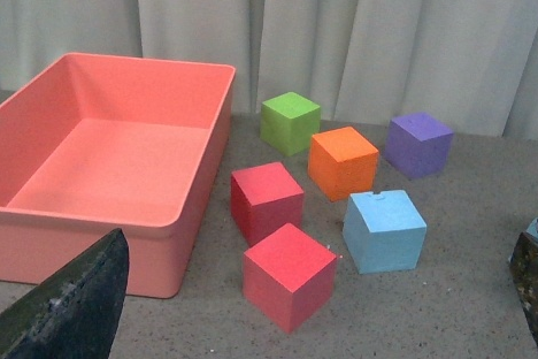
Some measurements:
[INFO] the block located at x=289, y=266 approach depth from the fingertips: 21.7 cm
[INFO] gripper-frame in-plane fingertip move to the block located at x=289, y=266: right 0.3 cm, then down 20.5 cm
